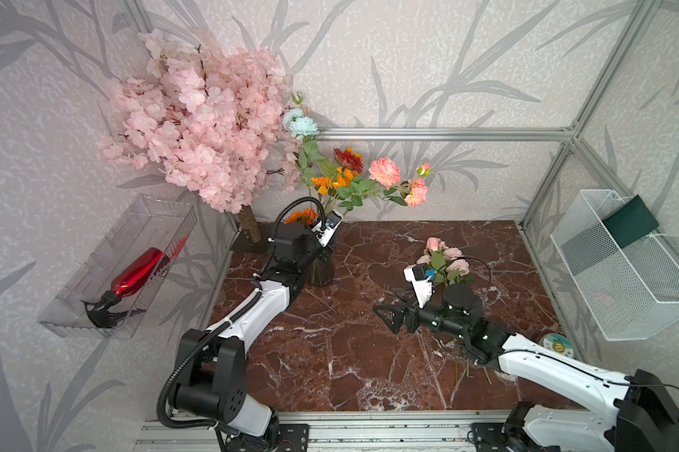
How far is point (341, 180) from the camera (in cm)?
80.2
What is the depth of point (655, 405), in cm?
42.4
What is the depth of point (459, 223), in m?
1.240
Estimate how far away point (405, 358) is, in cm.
88.9
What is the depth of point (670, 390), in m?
0.688
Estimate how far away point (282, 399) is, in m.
0.816
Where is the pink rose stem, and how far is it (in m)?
(433, 243), 1.047 m
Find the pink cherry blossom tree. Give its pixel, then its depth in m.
(228, 144), 0.808 m
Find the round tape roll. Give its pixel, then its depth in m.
(556, 342), 0.828 m
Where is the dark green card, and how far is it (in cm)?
(633, 221), 73.3 cm
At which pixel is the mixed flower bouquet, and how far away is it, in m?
(340, 182), 0.808 m
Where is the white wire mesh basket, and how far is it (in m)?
(640, 284), 0.614 m
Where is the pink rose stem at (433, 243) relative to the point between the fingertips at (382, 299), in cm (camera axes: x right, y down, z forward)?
19.2, -14.0, 31.5
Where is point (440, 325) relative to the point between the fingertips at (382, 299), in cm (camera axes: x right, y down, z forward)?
12.0, 4.2, -8.8
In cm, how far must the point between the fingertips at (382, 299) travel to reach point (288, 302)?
22.4
